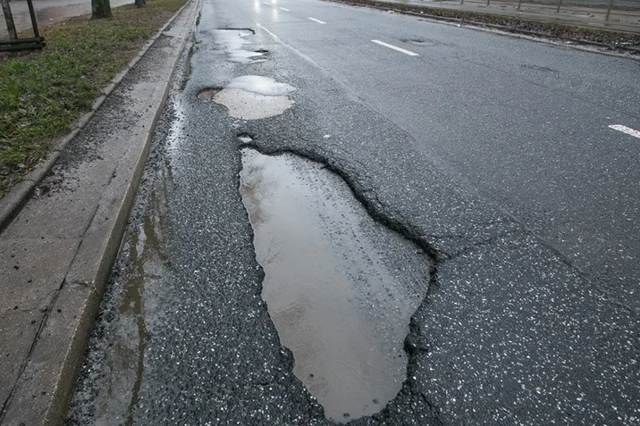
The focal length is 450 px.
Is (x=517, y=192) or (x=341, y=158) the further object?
(x=341, y=158)

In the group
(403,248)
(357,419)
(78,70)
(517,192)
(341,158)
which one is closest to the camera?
(357,419)

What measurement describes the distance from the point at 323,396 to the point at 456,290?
35.3 inches

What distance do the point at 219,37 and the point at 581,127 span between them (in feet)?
30.8

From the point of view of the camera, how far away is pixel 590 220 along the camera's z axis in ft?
9.49

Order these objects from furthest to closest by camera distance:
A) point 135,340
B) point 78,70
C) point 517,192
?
point 78,70 → point 517,192 → point 135,340

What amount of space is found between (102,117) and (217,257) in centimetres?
294

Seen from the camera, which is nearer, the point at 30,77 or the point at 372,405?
the point at 372,405

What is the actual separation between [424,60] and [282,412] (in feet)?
25.0

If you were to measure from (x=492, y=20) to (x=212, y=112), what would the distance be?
1246cm

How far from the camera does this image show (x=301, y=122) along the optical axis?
4793 mm

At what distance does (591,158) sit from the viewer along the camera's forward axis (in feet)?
12.5

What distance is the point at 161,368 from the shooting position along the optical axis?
1882 mm

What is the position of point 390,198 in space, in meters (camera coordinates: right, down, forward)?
(0.49, -0.11, 3.19)

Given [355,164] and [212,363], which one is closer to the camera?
[212,363]

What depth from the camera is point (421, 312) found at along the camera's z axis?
2.18 meters

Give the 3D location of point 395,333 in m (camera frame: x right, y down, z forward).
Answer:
(0.34, 0.55, 2.09)

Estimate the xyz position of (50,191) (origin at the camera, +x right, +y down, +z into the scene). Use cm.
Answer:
(-188, -15, 310)

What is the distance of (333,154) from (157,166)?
1553mm

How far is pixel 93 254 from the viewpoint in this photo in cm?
245

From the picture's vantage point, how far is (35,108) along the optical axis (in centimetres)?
459

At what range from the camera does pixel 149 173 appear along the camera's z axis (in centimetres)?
378

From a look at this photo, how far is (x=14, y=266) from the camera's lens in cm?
230
